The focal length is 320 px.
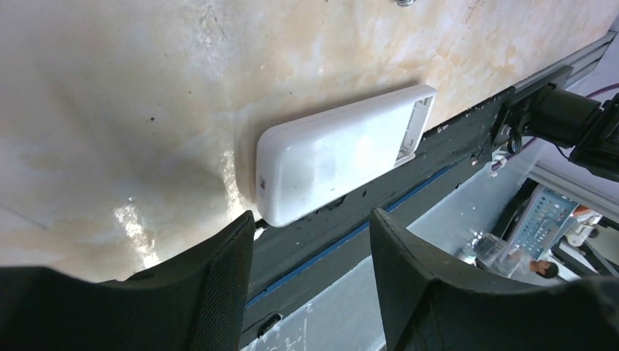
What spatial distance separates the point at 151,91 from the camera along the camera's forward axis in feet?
0.340

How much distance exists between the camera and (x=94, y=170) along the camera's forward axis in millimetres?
105

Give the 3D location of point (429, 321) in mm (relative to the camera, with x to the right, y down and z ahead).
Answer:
(28, 35, 76)

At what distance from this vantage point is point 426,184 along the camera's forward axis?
0.312m

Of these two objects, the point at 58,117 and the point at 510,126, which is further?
the point at 510,126

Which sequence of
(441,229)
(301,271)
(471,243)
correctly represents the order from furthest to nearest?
(471,243)
(441,229)
(301,271)

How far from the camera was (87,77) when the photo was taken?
9.0 cm

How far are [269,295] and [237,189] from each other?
10.2cm

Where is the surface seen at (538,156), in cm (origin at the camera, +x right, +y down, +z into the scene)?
(49.3, -4.3, 68.9)

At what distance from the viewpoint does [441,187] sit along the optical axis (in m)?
0.347

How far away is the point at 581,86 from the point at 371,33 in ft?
2.092

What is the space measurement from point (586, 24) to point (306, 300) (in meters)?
0.482

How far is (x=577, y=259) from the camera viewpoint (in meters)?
1.125

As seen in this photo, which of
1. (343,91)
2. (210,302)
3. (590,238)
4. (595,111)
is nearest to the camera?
(210,302)

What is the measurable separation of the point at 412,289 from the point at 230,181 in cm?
9.5

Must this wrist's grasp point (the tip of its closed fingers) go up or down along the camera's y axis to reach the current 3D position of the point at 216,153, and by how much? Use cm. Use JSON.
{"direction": "up", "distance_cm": 2.9}

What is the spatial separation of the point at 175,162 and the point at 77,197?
3.4cm

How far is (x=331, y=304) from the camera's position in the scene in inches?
12.40

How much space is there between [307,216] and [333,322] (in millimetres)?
201

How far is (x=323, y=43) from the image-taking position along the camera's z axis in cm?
14.0

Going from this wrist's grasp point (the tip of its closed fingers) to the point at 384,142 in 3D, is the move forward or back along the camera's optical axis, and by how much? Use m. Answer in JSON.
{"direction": "forward", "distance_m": 0.037}

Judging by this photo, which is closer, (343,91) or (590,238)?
(343,91)

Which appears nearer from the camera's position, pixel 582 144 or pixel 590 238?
pixel 582 144

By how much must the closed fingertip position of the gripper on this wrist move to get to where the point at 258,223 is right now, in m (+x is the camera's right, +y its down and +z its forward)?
(-0.032, 0.008, 0.030)

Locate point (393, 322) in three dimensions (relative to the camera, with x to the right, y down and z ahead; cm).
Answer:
(2.7, 4.9, 10.6)

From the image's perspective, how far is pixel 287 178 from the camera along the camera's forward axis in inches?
5.73

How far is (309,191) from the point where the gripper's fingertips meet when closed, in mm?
18
